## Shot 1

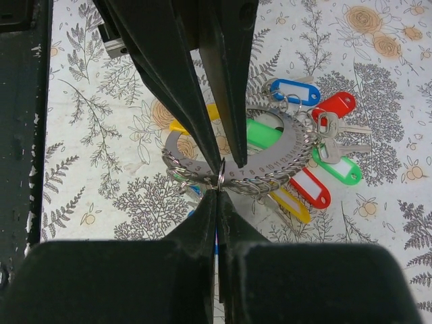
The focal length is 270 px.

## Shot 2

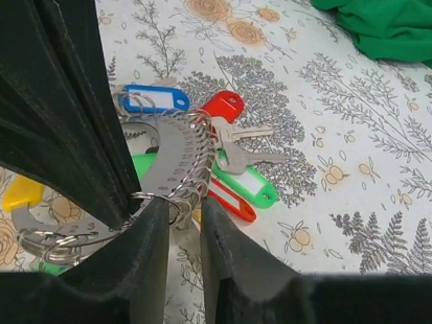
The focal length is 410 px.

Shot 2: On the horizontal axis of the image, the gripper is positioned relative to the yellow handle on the right.
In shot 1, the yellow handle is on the right.
